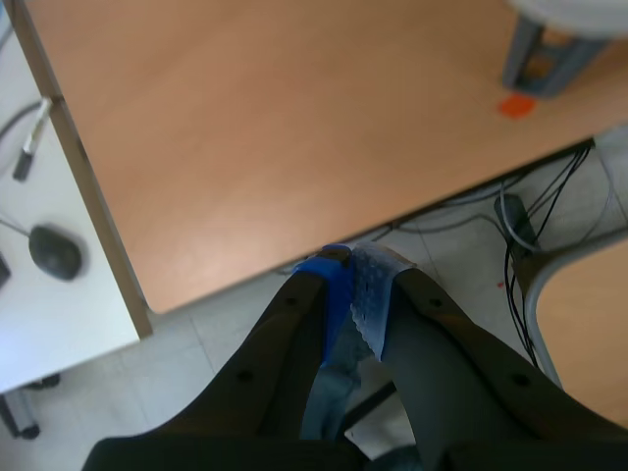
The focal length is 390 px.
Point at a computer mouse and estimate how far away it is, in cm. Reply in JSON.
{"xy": [54, 251], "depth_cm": 52.9}
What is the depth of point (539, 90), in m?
0.31
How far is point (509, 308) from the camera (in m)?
1.00
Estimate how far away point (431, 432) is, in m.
0.08
